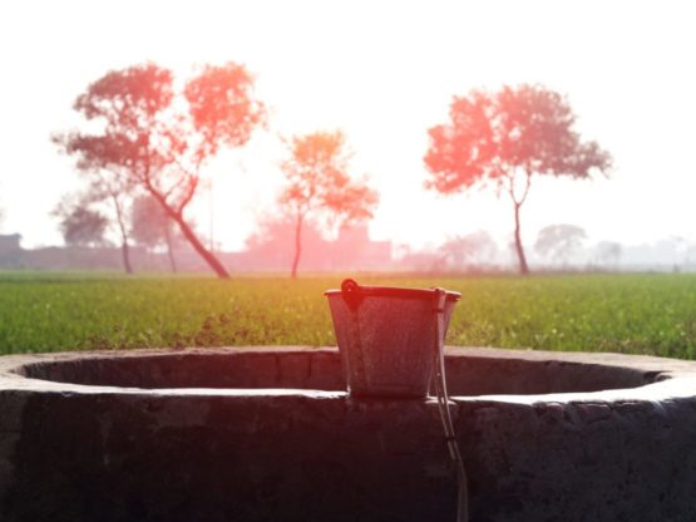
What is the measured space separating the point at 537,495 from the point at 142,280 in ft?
161

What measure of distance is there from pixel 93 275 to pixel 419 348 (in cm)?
6804

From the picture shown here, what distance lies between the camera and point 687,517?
5123 millimetres

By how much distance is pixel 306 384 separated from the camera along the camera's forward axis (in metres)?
7.54

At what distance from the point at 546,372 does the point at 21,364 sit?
2.87 metres

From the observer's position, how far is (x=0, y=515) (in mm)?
5118

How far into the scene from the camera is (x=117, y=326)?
14589 mm

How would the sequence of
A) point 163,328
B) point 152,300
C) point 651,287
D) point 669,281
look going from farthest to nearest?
point 669,281, point 651,287, point 152,300, point 163,328

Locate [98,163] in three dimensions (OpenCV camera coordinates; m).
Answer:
(-10.66, -4.13, 55.04)

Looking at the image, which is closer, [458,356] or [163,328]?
[458,356]

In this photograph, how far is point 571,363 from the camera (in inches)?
277

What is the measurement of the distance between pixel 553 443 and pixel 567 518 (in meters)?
0.30

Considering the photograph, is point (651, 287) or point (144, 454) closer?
point (144, 454)

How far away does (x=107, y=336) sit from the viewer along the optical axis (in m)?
14.7

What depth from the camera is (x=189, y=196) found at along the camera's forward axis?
5626 cm

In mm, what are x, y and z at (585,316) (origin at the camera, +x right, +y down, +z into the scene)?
(3485, 819, 18493)

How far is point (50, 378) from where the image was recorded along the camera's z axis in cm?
699

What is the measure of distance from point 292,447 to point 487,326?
10874 millimetres

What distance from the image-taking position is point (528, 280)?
161 feet

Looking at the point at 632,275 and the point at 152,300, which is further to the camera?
the point at 632,275

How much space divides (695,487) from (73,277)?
56.9m

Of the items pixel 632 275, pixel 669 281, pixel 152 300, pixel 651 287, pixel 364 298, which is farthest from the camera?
pixel 632 275

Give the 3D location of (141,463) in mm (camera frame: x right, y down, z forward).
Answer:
(-807, 791, 4949)
